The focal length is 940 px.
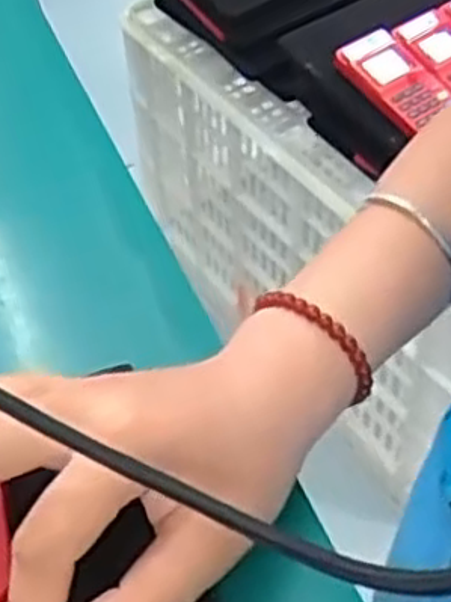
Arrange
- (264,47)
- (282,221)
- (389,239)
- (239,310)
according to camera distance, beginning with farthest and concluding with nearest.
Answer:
1. (239,310)
2. (282,221)
3. (264,47)
4. (389,239)

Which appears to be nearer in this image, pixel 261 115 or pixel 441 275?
pixel 441 275

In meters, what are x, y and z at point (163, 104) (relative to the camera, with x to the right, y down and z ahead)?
(-0.083, -0.262, 1.238)

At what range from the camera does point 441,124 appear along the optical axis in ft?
1.315

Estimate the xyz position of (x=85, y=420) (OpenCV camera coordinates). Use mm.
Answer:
(-43, 36, 299)

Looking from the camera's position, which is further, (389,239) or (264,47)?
(264,47)

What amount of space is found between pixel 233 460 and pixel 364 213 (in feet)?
0.429

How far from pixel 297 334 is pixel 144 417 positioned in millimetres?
80

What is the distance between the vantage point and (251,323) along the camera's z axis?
1.227ft

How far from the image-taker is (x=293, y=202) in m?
1.024

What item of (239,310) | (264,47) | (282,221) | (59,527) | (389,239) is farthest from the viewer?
(239,310)

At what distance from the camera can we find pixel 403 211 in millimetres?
384

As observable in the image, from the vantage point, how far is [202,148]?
3.801 feet

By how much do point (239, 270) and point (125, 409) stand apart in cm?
95.0

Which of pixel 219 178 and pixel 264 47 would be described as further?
pixel 219 178

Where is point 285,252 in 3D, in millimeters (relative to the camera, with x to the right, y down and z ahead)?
(70, -57, 1091)

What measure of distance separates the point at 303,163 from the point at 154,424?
69.7 centimetres

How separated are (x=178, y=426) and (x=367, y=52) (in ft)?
2.056

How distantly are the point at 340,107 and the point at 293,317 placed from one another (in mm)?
556

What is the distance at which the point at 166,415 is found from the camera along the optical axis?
1.007 ft

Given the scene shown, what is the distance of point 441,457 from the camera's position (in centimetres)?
44.8

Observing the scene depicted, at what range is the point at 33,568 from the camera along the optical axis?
286 millimetres

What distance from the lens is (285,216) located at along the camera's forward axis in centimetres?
106.0
